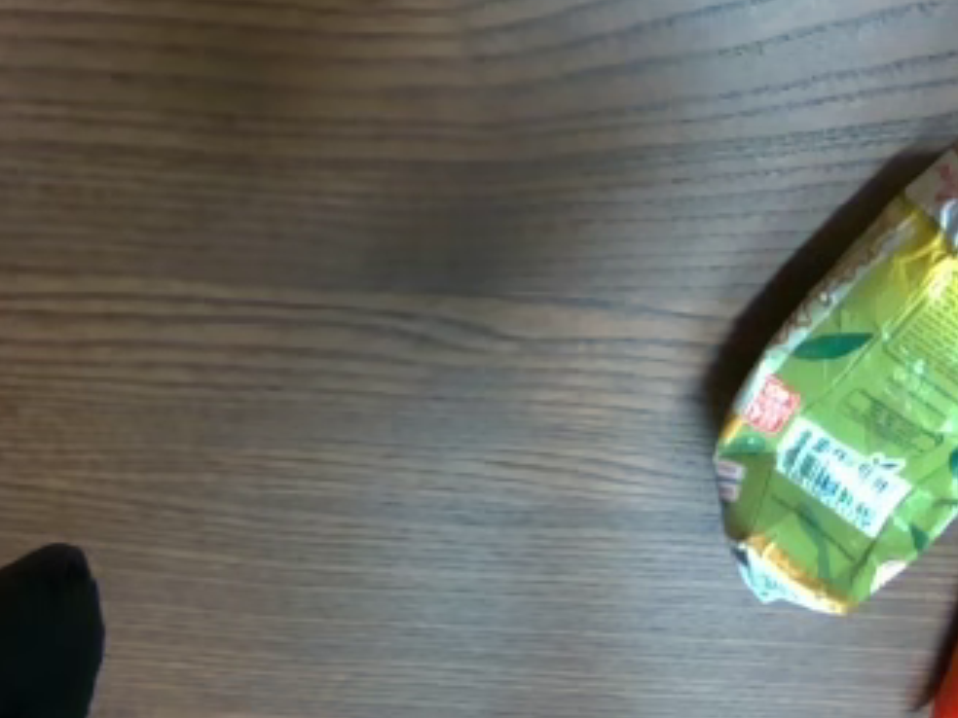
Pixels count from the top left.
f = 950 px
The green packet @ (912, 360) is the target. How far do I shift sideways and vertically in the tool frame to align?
8.5 cm right, 5.7 cm down.

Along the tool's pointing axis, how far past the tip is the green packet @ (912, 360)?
13.8 cm.

